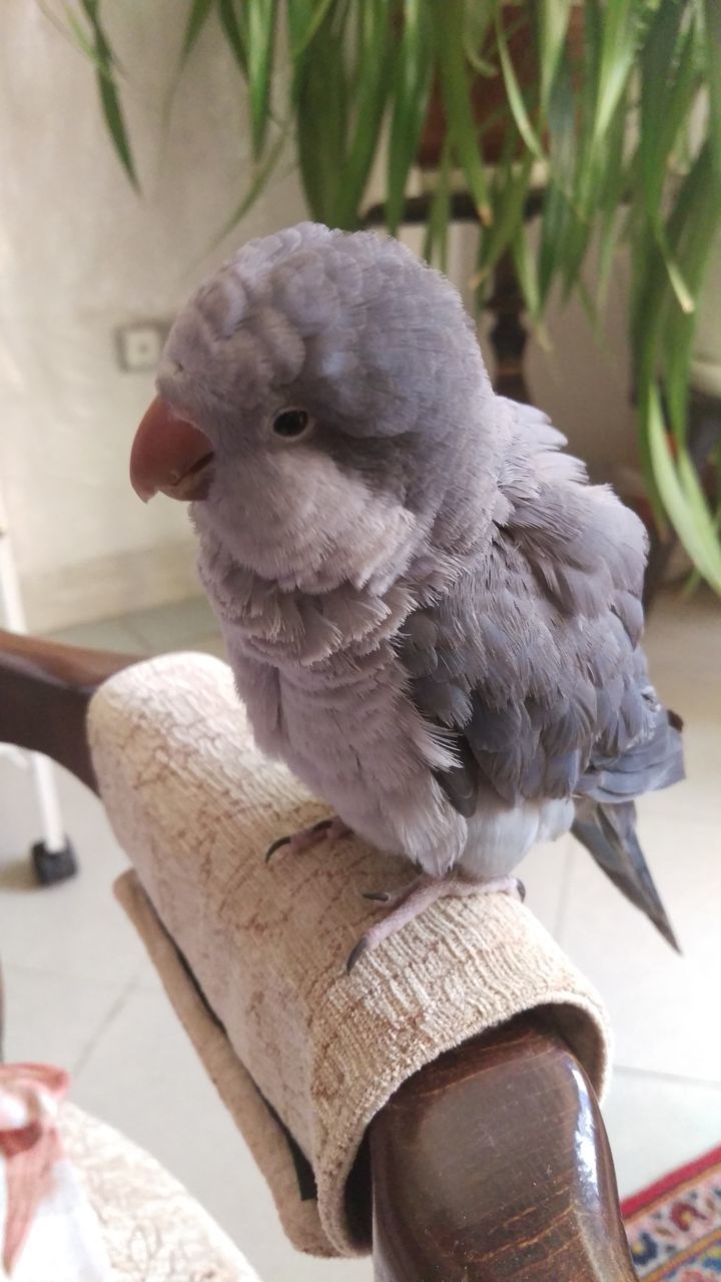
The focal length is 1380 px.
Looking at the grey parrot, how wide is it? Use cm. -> 11.0 cm
